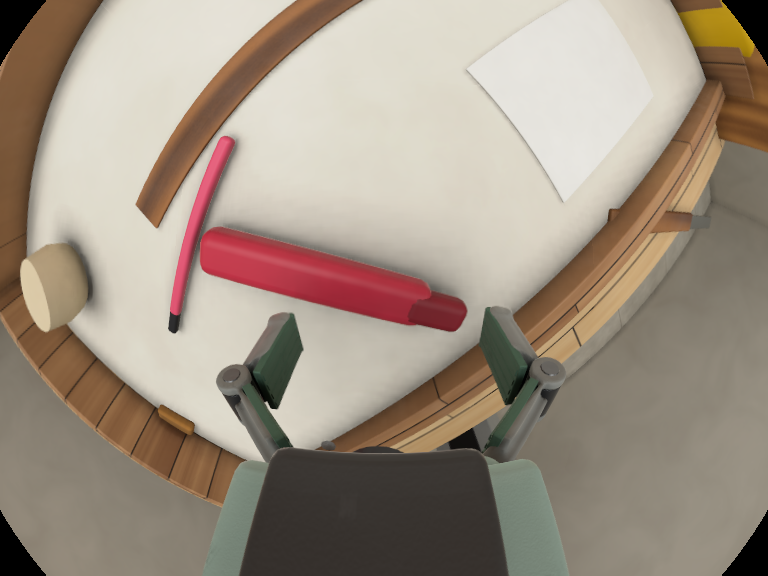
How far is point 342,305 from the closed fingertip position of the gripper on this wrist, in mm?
52

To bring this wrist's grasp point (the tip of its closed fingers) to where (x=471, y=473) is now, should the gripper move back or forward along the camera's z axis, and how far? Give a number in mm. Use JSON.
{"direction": "back", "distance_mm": 107}

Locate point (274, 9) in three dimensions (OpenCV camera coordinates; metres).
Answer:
(-0.074, -0.189, 0.098)

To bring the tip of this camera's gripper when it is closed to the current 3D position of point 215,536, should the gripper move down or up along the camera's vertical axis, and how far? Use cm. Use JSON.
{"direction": "down", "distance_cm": 2.9}

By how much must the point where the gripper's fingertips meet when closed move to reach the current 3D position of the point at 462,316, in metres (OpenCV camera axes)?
(0.054, -0.001, 0.053)

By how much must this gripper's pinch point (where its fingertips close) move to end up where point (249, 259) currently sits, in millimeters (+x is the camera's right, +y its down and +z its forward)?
(-89, -39, 20)

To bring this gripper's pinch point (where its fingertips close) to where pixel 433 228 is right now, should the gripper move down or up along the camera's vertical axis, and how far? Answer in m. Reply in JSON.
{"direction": "up", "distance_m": 0.063}

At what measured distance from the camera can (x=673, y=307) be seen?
105.7cm

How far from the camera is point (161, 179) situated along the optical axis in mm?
142

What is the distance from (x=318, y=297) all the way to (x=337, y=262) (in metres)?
0.026

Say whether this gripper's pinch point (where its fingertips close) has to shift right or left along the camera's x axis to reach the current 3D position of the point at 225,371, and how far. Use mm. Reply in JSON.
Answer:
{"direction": "left", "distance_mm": 66}

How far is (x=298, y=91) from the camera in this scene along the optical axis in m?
0.133

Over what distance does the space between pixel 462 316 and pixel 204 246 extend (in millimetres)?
186

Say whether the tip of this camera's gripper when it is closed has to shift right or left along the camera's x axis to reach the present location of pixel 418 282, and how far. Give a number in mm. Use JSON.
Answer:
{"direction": "right", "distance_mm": 21}

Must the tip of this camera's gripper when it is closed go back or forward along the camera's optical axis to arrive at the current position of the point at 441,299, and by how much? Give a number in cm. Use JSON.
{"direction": "forward", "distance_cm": 4.9}

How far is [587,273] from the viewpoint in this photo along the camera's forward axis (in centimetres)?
18.1

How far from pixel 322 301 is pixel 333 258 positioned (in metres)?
0.029

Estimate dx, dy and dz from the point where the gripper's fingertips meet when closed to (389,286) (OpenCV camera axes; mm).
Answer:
(1, -22, 39)

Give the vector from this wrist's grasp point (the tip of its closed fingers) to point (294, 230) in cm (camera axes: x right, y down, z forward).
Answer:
(-6.5, -6.1, 4.2)

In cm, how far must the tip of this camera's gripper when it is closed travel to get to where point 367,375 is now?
12.7
